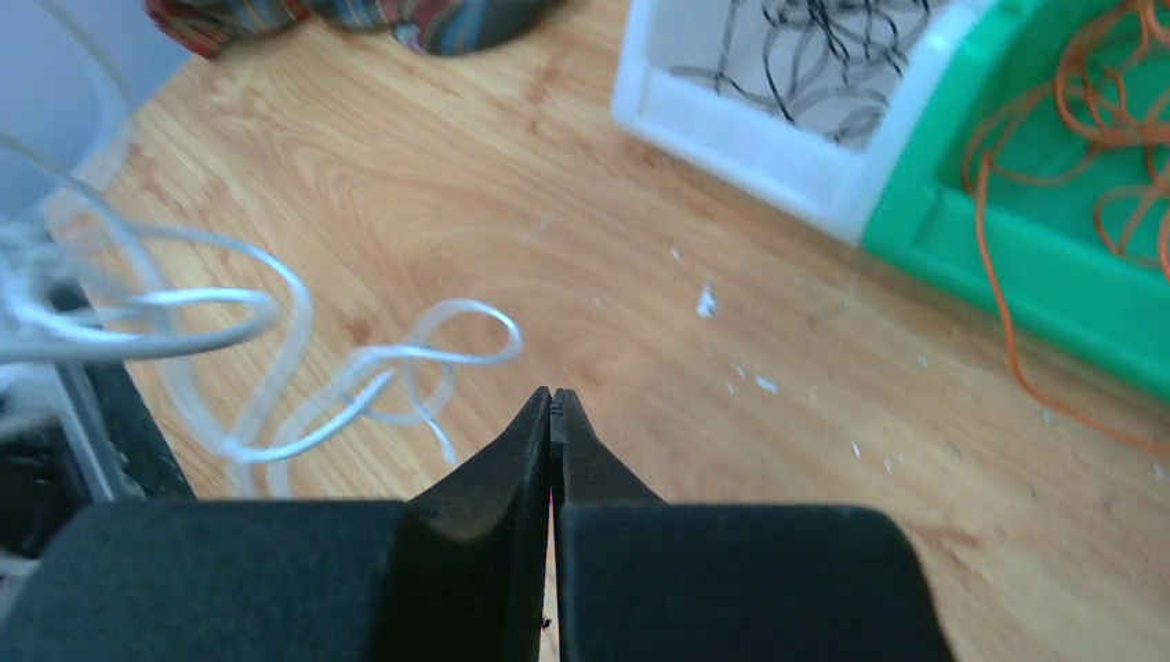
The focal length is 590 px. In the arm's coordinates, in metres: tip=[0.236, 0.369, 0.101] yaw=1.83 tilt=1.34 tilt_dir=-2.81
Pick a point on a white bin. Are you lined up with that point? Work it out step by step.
White bin: at (818, 175)
Spot straight below the gripper: (639, 478)
Offset right in the picture ≈ 0.079 m
Offset up in the picture ≈ 0.091 m
Picture right, in the arm's axes = (cos(yaw), sin(yaw)) = (cos(1.83), sin(1.83)) = (-0.256, 0.967)
Picture up, in the arm's axes = (-sin(yaw), cos(yaw)) = (-0.967, -0.256)
Move = offset right × picture right + offset up × picture up = 0.079 × (-0.256, 0.967) + 0.091 × (-0.967, -0.256) = (-0.108, 0.053) m
Goal = tip + move = (0.236, 0.369) + (-0.108, 0.053) = (0.128, 0.422) m
Length of the move = √((-0.108)² + 0.053²) = 0.120 m
Lined up (within 0.02 m)? 0.120 ≥ 0.02, so no
